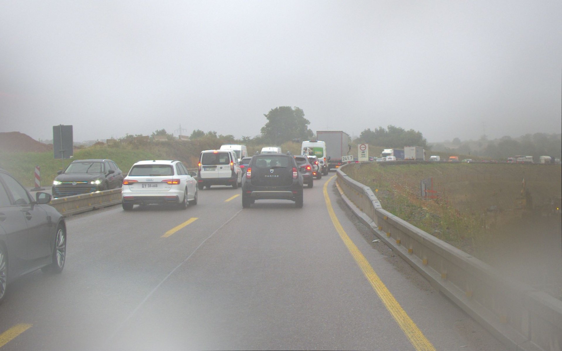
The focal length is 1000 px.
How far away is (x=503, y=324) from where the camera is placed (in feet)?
25.8

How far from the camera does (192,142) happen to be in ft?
89.4

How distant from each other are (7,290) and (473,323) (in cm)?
405

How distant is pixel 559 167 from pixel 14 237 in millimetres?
4722

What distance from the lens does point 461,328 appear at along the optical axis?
29.4 ft

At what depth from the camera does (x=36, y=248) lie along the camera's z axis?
885 centimetres

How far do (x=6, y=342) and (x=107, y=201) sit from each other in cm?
2163

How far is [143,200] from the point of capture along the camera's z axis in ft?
89.0

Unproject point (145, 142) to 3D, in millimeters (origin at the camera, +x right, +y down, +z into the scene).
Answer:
(-3626, -797, 27167)

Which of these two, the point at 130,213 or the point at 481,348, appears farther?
the point at 130,213

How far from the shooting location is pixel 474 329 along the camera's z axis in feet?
26.4

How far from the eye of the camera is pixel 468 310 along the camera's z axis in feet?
31.2

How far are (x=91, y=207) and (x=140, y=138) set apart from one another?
90.3 inches

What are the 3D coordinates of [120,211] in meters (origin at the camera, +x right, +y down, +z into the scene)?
(-4.29, 1.05, 27.14)

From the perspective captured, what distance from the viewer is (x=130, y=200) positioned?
2719 centimetres

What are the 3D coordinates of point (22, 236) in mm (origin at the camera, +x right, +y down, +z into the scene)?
(-2270, 569, 8852)

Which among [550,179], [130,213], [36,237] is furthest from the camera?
[130,213]

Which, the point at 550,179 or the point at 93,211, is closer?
the point at 550,179

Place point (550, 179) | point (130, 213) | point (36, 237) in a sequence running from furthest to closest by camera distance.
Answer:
1. point (130, 213)
2. point (36, 237)
3. point (550, 179)

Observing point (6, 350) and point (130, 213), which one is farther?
point (130, 213)

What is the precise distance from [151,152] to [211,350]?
19451 millimetres

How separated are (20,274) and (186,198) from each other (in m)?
18.7

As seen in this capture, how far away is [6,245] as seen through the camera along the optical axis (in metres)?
8.75
